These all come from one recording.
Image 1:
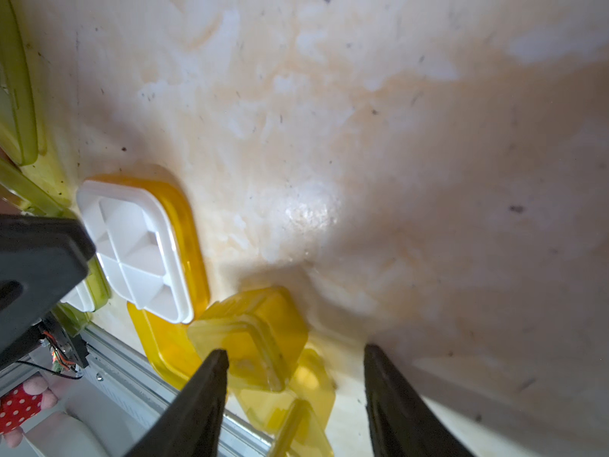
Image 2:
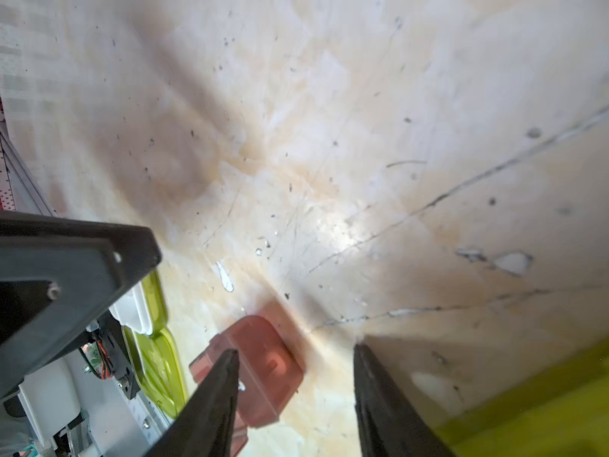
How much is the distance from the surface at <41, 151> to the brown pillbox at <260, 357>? 341 millimetres
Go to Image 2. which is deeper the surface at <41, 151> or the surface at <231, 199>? the surface at <41, 151>
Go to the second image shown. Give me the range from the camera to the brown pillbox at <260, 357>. 110 millimetres
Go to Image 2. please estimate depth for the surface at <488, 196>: 66 millimetres
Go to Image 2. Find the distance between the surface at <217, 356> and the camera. 108 millimetres
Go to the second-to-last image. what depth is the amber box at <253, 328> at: 86 millimetres
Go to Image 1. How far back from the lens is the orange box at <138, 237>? 120 millimetres
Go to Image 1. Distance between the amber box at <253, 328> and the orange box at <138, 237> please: 76 millimetres
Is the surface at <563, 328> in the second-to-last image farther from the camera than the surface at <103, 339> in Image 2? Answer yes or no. no
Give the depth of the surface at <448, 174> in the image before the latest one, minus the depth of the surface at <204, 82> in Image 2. -44 millimetres
